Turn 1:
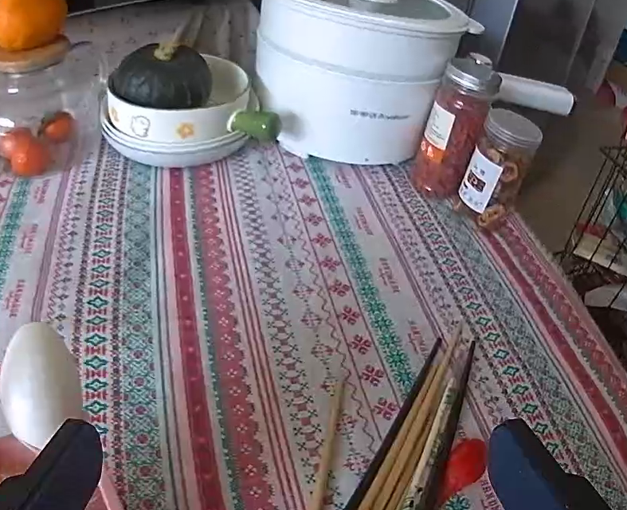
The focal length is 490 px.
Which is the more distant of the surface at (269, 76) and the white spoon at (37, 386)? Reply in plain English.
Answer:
The surface at (269, 76), I'd say.
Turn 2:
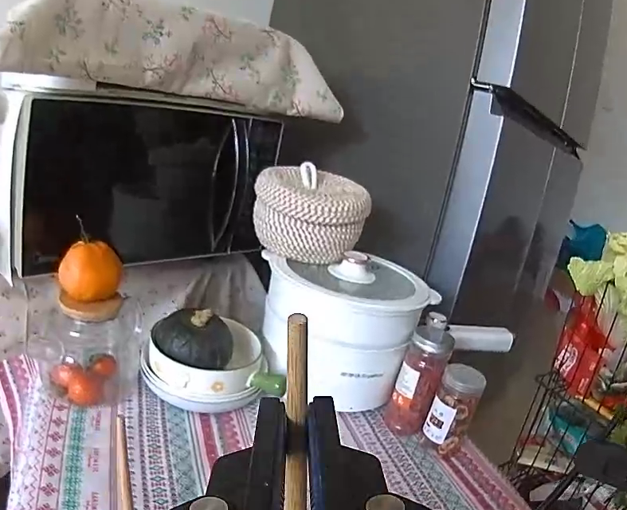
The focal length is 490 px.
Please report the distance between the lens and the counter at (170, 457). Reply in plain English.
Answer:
Looks like 20.0 inches.
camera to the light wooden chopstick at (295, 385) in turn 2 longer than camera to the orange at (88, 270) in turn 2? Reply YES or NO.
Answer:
NO
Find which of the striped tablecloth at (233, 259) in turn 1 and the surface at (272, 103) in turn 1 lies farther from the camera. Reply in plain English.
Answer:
The surface at (272, 103) in turn 1 is the farther one.
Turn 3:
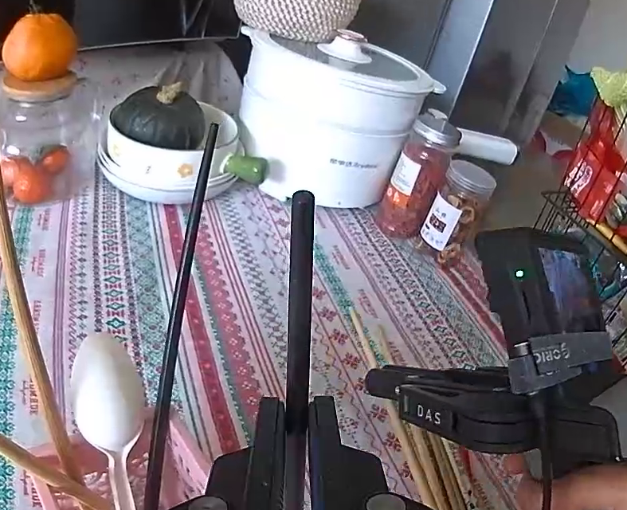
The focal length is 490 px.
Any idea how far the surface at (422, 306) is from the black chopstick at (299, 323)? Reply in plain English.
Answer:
Straight line: 15.7 inches.
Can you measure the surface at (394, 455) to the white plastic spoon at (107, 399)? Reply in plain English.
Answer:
They're about 9.4 inches apart.
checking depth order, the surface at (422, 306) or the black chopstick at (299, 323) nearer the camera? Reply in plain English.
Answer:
That's the black chopstick at (299, 323).
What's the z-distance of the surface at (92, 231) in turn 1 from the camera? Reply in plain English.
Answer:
Estimated at 16.0 inches.
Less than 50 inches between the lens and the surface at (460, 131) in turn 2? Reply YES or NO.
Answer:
YES
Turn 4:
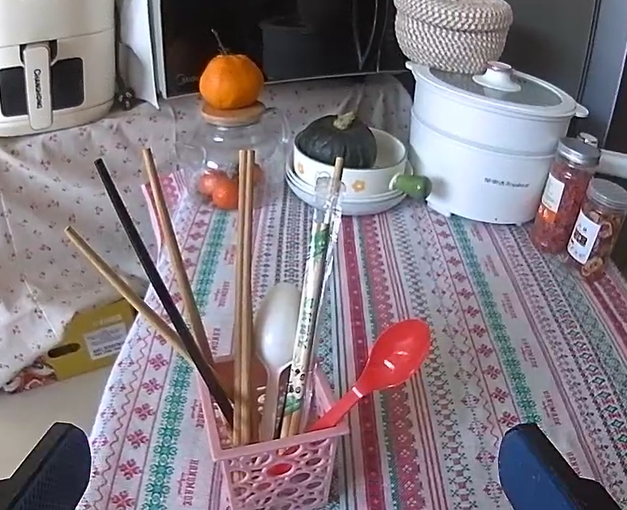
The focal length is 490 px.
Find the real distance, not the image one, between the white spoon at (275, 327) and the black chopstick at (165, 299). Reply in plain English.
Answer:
About 3.0 inches, straight-line.
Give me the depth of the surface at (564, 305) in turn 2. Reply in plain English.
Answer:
106.1 inches or so.
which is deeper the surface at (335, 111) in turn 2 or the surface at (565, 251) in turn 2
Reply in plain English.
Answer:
The surface at (565, 251) in turn 2 is more distant.
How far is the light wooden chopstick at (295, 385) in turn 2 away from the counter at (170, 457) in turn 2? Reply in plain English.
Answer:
They're about 17.8 inches apart.
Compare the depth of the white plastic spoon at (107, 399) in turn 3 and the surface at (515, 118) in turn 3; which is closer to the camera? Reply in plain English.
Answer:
the white plastic spoon at (107, 399) in turn 3
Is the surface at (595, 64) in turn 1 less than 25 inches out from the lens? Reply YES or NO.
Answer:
NO
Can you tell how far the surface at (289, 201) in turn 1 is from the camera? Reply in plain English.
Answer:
Looks like 18.9 inches.
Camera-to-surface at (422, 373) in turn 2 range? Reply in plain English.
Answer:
Looks like 24.6 inches.
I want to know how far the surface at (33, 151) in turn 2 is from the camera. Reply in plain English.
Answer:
Around 21.1 inches.
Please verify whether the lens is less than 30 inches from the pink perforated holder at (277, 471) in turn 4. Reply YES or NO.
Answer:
YES
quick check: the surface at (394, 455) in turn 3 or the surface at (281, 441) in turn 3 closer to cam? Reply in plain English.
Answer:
Closer: the surface at (281, 441) in turn 3
